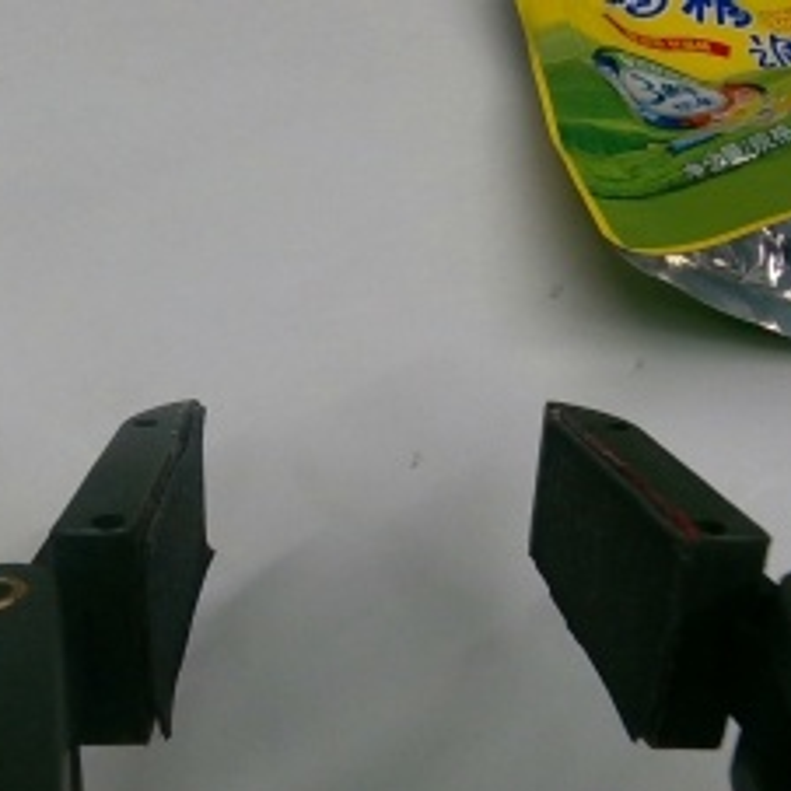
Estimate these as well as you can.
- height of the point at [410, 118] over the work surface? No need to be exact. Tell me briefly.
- Its height is 0 in.
